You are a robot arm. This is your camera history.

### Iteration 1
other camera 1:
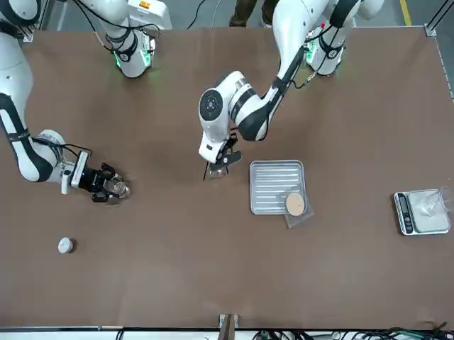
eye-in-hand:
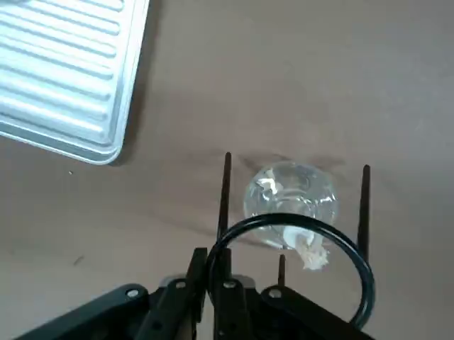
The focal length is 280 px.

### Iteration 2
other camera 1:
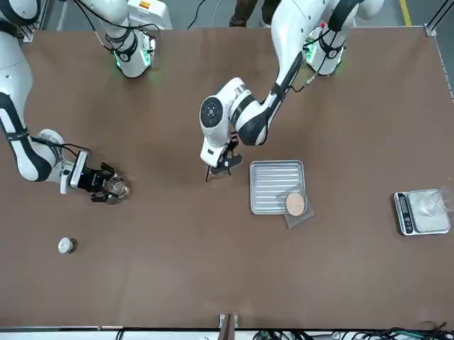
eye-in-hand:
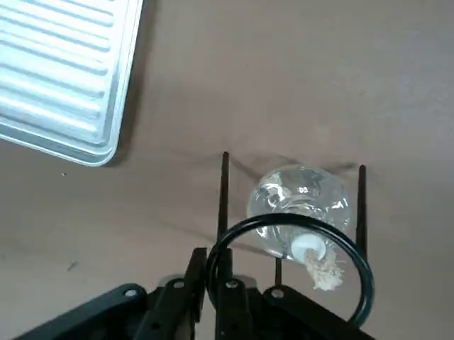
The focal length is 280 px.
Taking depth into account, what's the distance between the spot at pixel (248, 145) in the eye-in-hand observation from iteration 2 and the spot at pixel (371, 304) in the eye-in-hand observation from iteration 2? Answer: 6.0 in
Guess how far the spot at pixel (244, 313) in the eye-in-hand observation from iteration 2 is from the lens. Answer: 3.3 in
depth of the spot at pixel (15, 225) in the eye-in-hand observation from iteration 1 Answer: 12.7 in
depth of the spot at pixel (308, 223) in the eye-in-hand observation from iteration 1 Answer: 5.1 in
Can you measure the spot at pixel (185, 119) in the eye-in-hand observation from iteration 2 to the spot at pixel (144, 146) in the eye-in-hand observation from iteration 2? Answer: 1.9 in
